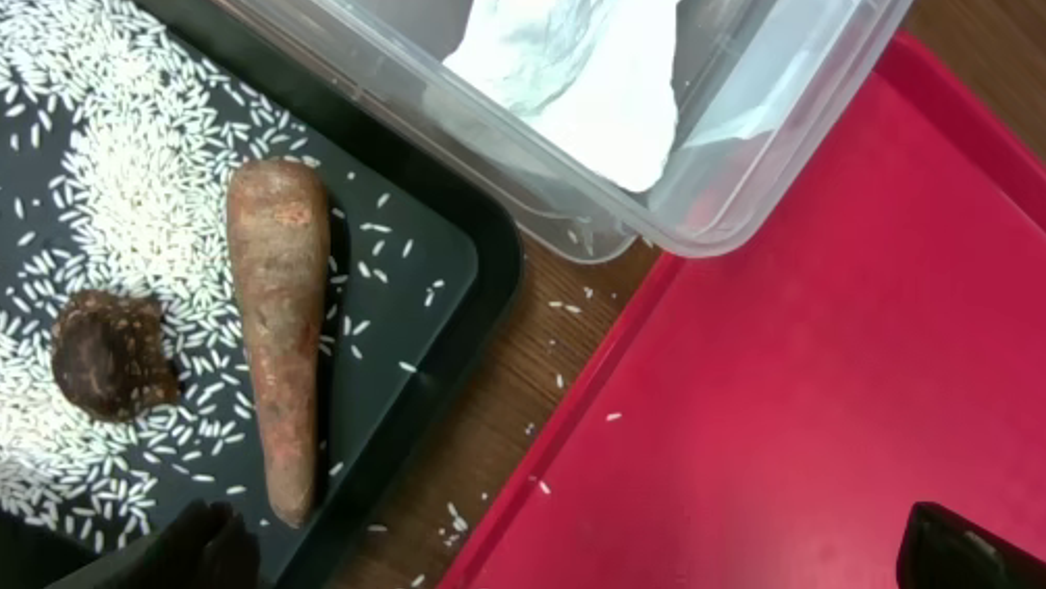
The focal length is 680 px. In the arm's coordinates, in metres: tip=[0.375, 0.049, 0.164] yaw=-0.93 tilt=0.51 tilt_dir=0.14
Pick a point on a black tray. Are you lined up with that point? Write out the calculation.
Black tray: pixel (431, 279)
Spot straight below the gripper: (463, 388)
Offset right in the picture ≈ -0.010 m
Offset up in the picture ≈ 0.039 m
Picture right, in the arm's axes = (cos(yaw), sin(yaw)) = (cos(-0.93), sin(-0.93)) = (0.598, -0.802)
Picture up, in the arm's axes = (-sin(yaw), cos(yaw)) = (0.802, 0.598)
Move = offset right * picture right + offset up * picture up = -0.010 * (0.598, -0.802) + 0.039 * (0.802, 0.598) = (0.025, 0.031) m
Target = tip + move = (0.375, 0.049) + (0.025, 0.031) = (0.400, 0.080) m
Length of the move = sqrt(0.025^2 + 0.031^2) = 0.040 m
Lined up (within 0.02 m)? 0.040 >= 0.02, so no
